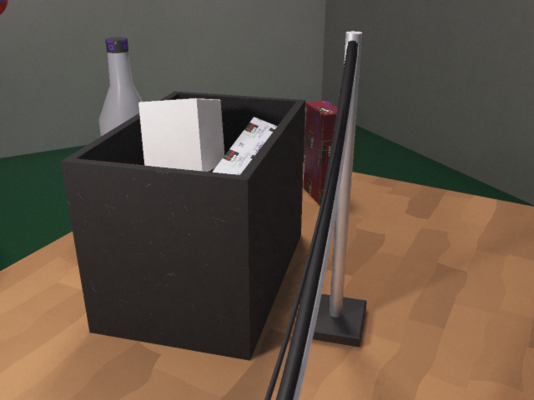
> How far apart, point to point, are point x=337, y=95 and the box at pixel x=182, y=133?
About 404.9 centimeters.
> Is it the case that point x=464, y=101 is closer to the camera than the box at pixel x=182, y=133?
no
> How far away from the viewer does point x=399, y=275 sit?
Close to 78.0 centimeters.
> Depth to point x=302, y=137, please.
Roughly 80.0 centimeters.
